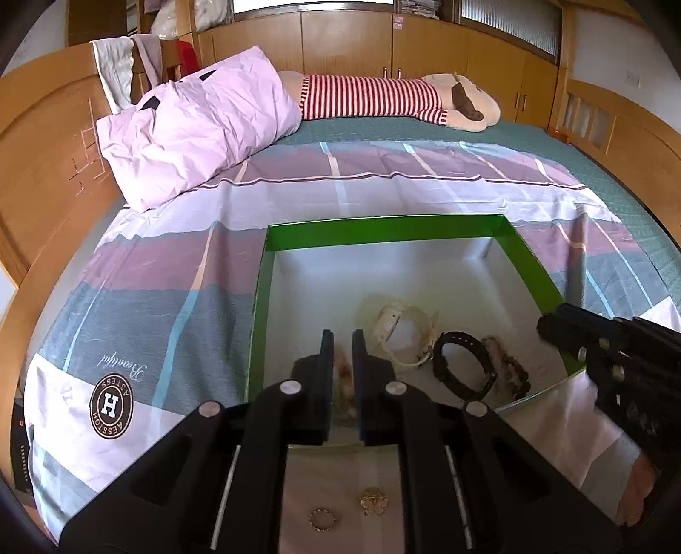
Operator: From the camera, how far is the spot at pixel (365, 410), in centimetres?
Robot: 7.3 cm
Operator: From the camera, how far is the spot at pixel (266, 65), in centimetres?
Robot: 54.9 cm
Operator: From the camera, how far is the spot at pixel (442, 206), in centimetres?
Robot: 41.1 cm
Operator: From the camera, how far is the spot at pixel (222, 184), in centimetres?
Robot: 46.6 cm
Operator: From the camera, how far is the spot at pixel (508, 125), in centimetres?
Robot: 95.3 cm
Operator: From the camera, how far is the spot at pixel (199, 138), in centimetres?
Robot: 45.5 cm
